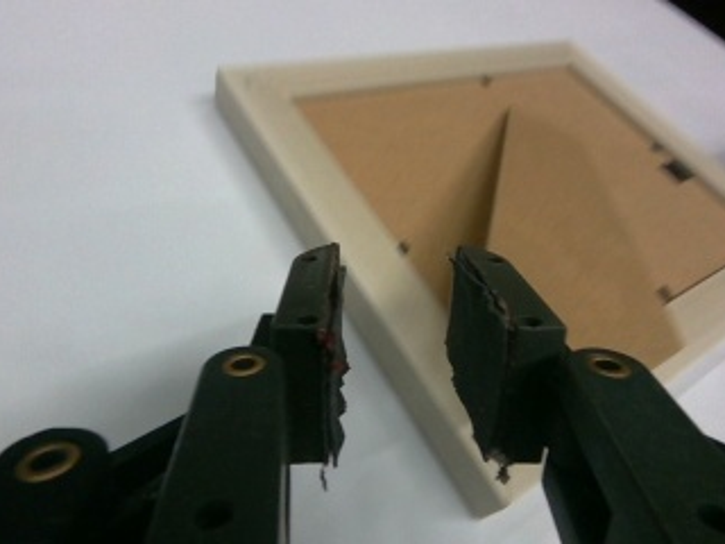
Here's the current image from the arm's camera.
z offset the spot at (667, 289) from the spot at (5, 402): 8.2 centimeters.
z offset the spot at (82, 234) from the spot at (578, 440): 10.3 centimeters.
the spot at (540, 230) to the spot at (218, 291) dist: 11.1 centimeters.
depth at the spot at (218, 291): 17.1 centimeters.
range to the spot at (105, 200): 18.0 centimeters.
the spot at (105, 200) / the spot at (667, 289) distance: 23.2 centimeters.
